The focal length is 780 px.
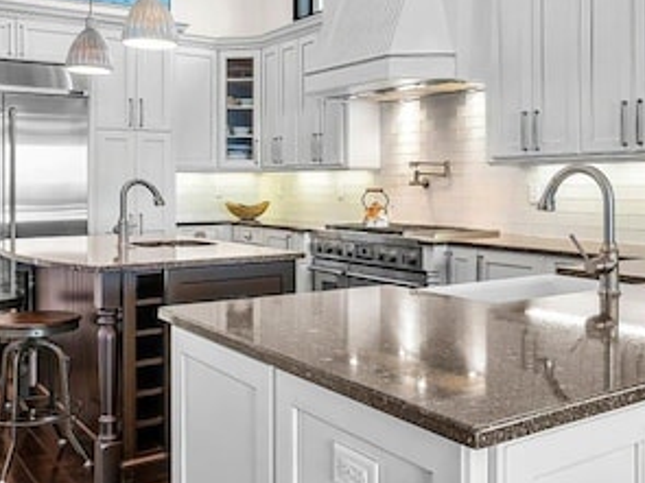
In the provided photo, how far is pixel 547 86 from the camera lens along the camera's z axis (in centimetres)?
427

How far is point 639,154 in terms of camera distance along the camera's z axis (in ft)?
12.5

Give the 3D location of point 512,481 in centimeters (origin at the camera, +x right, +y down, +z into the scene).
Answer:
(27, 34, 114)

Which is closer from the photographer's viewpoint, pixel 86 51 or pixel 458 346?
pixel 458 346

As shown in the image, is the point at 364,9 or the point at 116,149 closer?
the point at 364,9

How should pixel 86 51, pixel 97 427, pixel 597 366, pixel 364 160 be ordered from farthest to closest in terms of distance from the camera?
1. pixel 364 160
2. pixel 86 51
3. pixel 97 427
4. pixel 597 366

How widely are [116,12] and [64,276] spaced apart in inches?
122

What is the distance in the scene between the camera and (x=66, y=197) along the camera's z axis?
5.71m

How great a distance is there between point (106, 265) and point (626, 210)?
2774mm

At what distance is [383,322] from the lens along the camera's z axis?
180 centimetres

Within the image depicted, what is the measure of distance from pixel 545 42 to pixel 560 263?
1294 millimetres

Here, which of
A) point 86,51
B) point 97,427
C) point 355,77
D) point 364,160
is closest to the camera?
point 97,427

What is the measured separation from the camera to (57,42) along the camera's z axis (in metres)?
5.75

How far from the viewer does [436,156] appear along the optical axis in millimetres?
5409

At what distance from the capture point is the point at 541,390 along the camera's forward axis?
4.06 feet

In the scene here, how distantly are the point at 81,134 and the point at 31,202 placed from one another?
64 cm

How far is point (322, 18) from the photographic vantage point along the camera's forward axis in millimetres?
5737

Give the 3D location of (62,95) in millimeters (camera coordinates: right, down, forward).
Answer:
(-1906, -1079, 5692)

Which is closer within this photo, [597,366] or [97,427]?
[597,366]

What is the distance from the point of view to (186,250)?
3750 mm

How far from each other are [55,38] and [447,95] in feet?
9.57

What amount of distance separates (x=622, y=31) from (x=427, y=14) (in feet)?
3.92

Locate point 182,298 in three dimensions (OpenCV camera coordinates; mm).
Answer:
(-593, 236, 3358)
